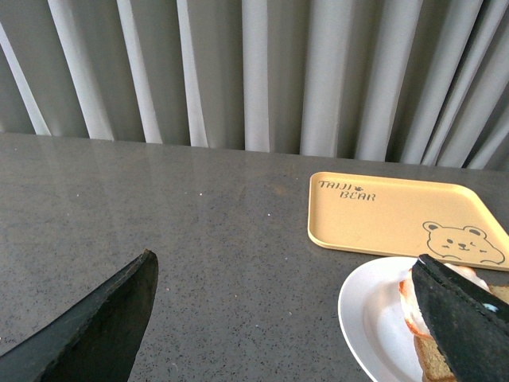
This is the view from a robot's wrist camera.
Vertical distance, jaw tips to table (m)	0.241
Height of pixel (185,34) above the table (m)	0.252
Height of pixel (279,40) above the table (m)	0.241
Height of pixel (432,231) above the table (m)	0.000
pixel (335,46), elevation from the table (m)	0.237
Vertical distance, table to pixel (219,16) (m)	0.281
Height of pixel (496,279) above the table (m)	0.000
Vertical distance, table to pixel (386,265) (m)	0.025
